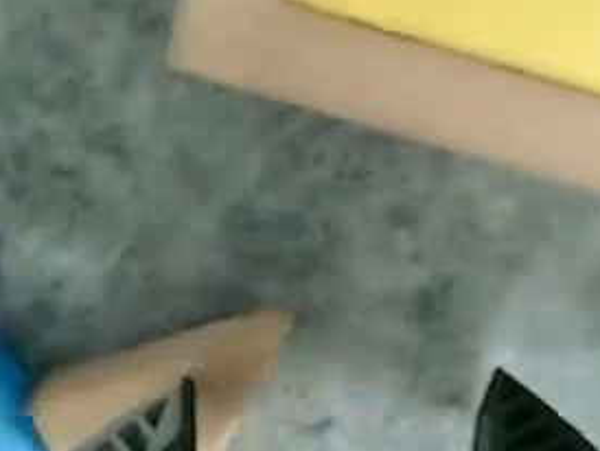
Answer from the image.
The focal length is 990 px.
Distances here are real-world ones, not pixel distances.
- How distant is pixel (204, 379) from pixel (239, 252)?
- The 3D distance between pixel (239, 252) and pixel (204, 379) comes to 16 millimetres.
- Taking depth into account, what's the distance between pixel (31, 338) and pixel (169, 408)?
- distance from pixel (31, 338) to pixel (169, 408) is roughly 24 millimetres
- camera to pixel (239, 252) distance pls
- Along the camera's viewing axis, pixel (239, 252) is 121 millimetres out.
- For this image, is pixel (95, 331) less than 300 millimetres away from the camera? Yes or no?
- yes
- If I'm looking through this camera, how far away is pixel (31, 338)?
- From the lens, pixel (31, 338) is about 126 millimetres away.
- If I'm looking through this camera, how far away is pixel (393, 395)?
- Seen from the camera, pixel (393, 395) lies at a depth of 128 millimetres.
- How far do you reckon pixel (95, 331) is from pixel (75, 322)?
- The direct distance between pixel (95, 331) and pixel (75, 322) works out to 3 millimetres.
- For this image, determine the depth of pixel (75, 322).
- From where the picture was taken, pixel (75, 322) is about 125 millimetres away.
